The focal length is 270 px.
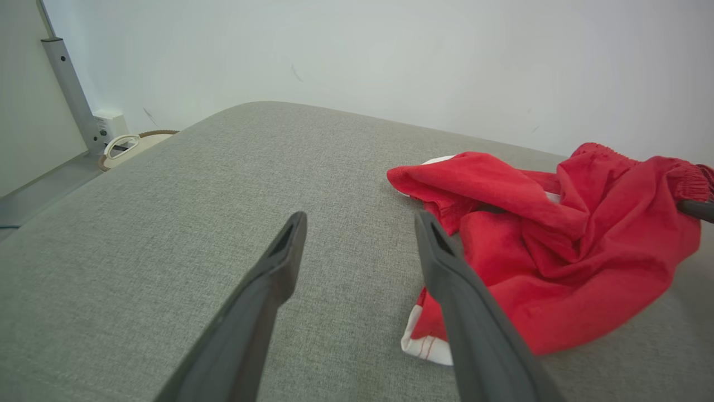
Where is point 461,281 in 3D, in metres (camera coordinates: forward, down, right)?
(0.072, 0.019, 0.028)

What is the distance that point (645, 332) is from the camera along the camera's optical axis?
7.06 inches

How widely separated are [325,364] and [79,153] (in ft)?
3.411

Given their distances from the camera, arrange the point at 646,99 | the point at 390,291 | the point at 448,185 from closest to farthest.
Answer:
the point at 390,291, the point at 448,185, the point at 646,99

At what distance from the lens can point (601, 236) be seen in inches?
7.82

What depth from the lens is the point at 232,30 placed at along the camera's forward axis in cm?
59.4

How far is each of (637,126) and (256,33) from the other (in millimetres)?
849

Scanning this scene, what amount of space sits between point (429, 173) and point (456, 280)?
0.524 feet

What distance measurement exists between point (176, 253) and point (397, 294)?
0.166 meters

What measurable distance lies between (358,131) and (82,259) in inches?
12.68

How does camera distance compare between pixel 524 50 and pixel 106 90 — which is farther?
pixel 106 90

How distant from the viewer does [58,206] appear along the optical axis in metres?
0.230

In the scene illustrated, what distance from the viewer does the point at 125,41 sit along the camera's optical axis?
0.649 m

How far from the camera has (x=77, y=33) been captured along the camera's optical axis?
0.658m

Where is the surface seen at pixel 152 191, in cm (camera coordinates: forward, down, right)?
(24.5, -1.8, -19.2)

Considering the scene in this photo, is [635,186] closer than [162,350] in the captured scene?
No

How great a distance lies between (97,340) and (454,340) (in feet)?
0.678

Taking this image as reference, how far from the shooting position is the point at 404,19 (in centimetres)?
52.4

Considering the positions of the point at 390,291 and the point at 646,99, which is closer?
the point at 390,291

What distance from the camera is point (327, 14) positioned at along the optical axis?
0.543 meters

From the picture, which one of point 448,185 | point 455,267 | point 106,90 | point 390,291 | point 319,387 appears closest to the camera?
point 455,267

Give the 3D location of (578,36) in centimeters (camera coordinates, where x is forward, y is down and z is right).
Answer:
(48.0, -32.9, 41.7)

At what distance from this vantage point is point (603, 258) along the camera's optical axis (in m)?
0.181
